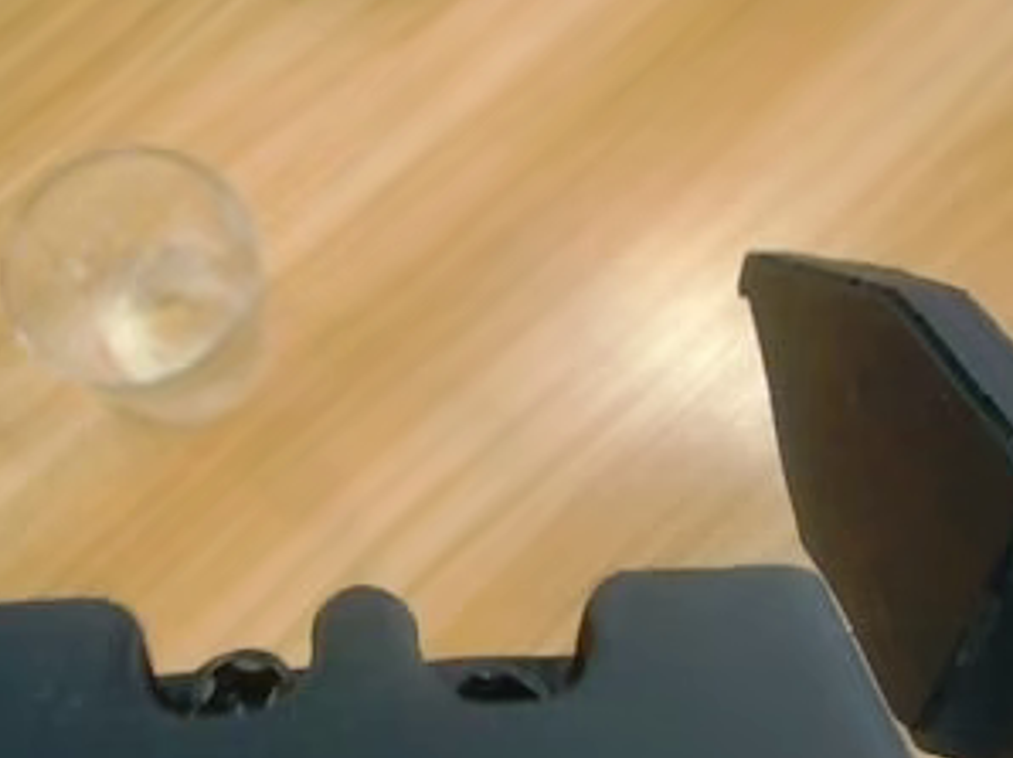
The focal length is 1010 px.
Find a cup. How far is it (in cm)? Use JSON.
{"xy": [134, 273], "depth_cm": 36.1}
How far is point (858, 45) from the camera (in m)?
0.38
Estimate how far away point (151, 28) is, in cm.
38.2
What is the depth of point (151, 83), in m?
0.38
